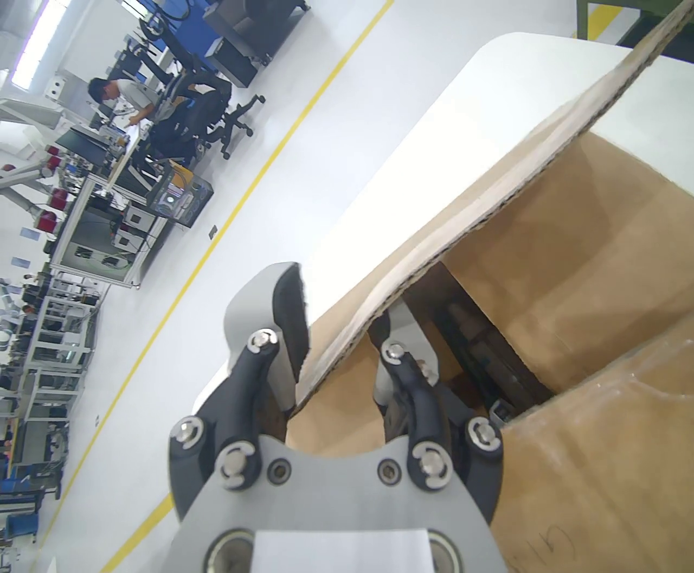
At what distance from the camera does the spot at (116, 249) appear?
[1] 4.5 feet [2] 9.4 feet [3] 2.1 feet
2
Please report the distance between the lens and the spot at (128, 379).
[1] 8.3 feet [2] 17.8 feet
1
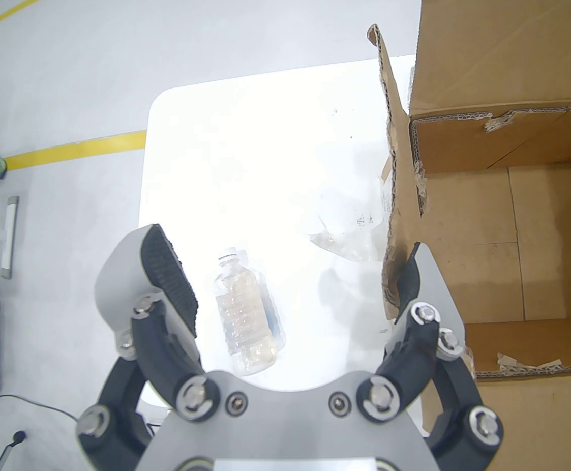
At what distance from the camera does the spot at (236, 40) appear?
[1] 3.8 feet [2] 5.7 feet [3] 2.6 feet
1
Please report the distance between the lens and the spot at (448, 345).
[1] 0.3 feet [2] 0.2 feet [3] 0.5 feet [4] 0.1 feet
1
